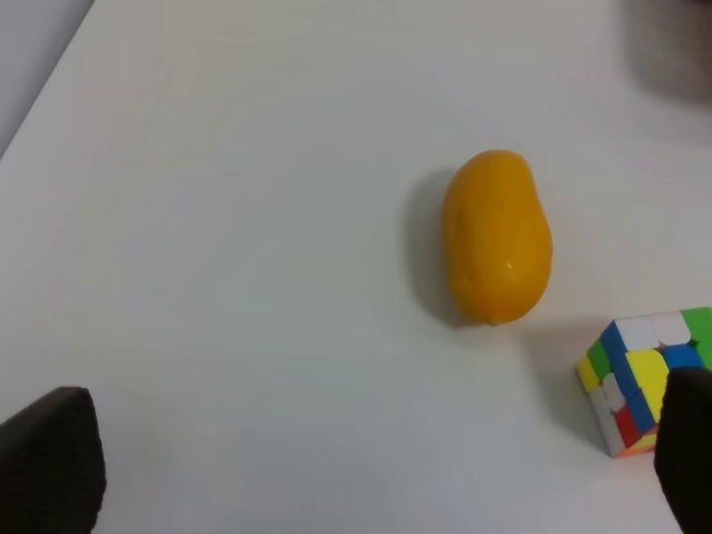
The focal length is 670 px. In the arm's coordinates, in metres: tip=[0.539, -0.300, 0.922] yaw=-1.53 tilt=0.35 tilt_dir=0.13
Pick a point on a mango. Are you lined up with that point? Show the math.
Mango: at (497, 236)
Where the gripper would land: (376, 323)
Error right in the picture ≈ 0.047 m
Error up in the picture ≈ 0.037 m
Picture right, in the arm's axes = (cos(yaw), sin(yaw)) = (cos(-1.53), sin(-1.53)) = (0.041, -0.999)
Picture up, in the arm's axes = (-sin(yaw), cos(yaw)) = (0.999, 0.041)
Move = error right × picture right + error up × picture up = 0.047 × (0.041, -0.999) + 0.037 × (0.999, 0.041) = (0.039, -0.045) m
New position = tip + move = (0.539, -0.300) + (0.039, -0.045) = (0.578, -0.345) m
Distance to move = √(0.039² + (-0.045)²) = 0.060 m
Lined up (within 0.02 m)? 0.060 ≥ 0.02, so no
